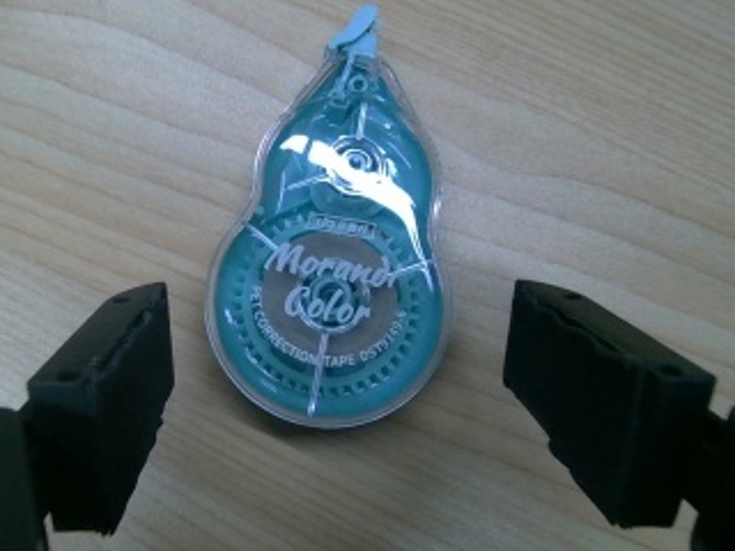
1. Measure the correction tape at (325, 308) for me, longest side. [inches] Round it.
Around 3 inches, longest side.
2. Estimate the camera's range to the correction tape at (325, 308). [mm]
Estimated at 101 millimetres.
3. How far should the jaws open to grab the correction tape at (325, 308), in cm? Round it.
My estimate is 4 centimetres.
